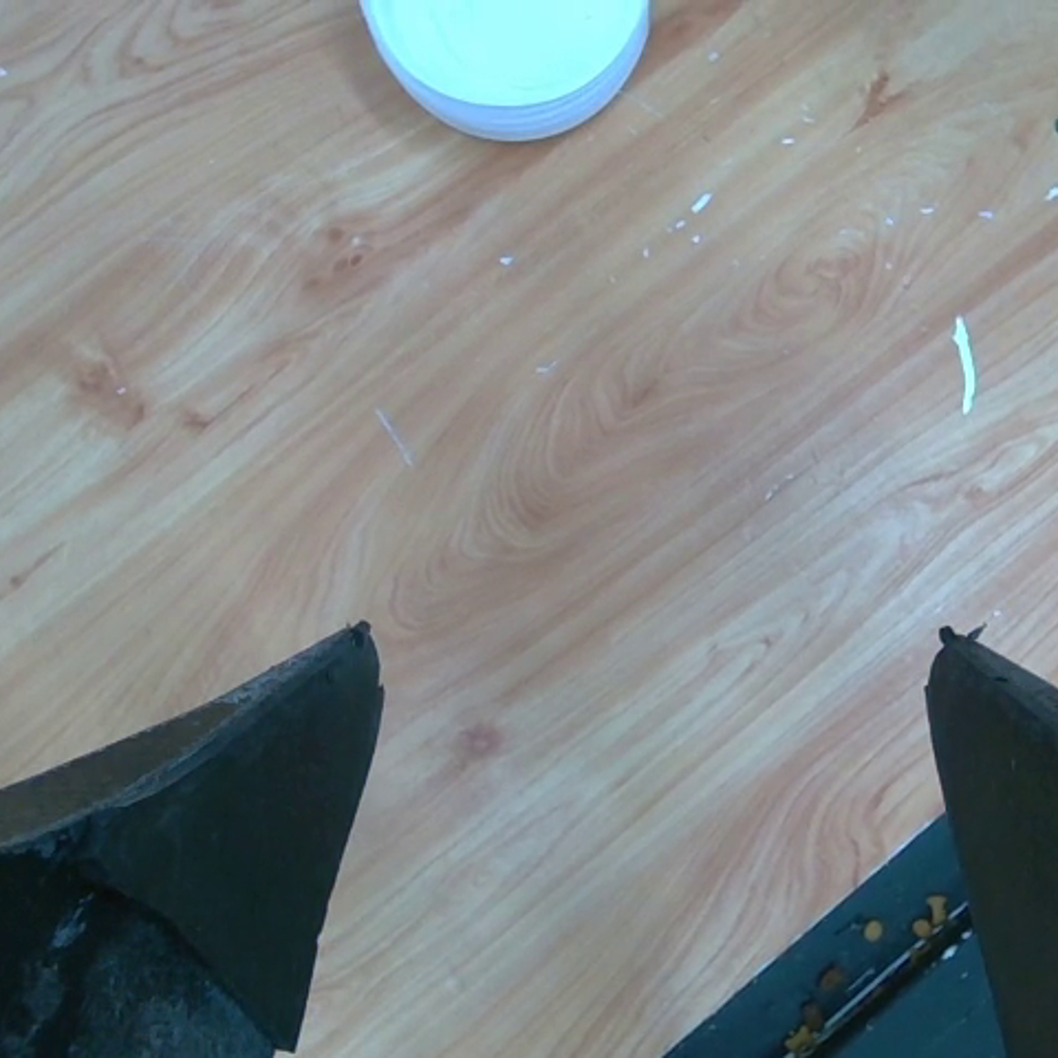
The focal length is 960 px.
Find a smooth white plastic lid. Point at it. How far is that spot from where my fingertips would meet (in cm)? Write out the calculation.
Where the fingertips would meet: pixel (654, 650), depth ≈ 14.9 cm
Smooth white plastic lid: pixel (512, 67), depth ≈ 30.5 cm
Forward = object depth - fingertip depth = 30.5 - 14.9 = 15.6 cm
Right of the fingertips ≈ -4.7 cm
Down from the fingertips ≈ -16.9 cm
Straight-line distance = √(forward² + right² + down²) = √(15.6² + (-4.7)² + (-16.9)²) = 23.5 cm
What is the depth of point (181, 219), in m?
0.321
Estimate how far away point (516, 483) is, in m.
0.318
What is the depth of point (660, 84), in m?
0.333
